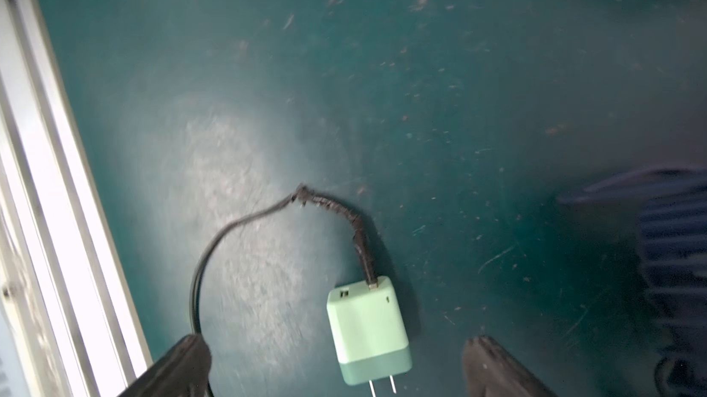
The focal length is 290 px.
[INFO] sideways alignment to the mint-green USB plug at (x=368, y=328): right: 21 millimeters
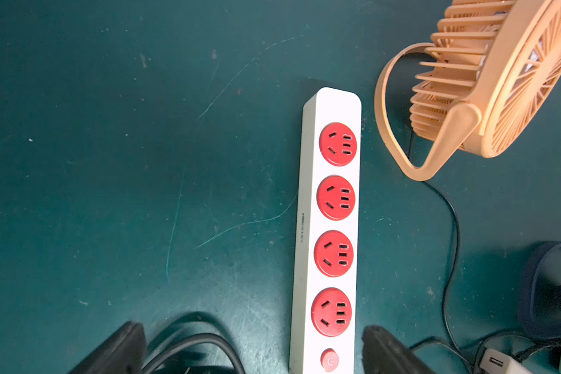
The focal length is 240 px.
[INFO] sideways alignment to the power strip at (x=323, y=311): right: 55 millimeters
